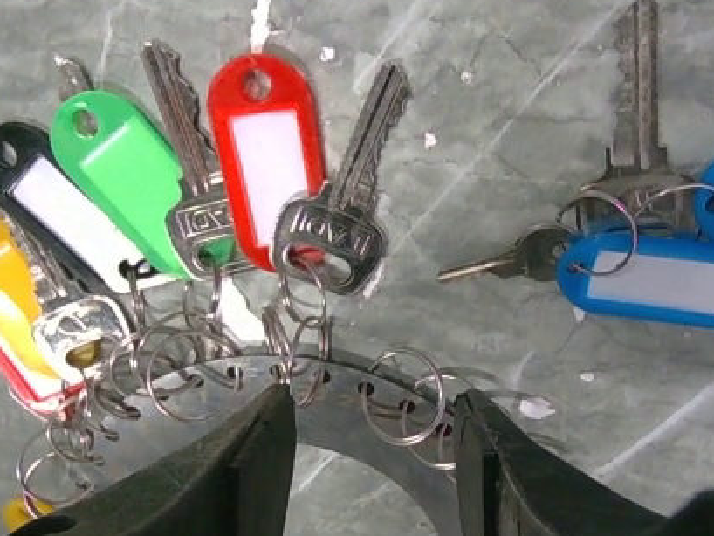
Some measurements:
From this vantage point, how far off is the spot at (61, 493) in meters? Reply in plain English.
I'd say 0.219m.
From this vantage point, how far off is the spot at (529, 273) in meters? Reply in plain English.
I'd say 0.153m.
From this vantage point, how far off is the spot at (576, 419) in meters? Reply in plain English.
I'd say 0.167m.
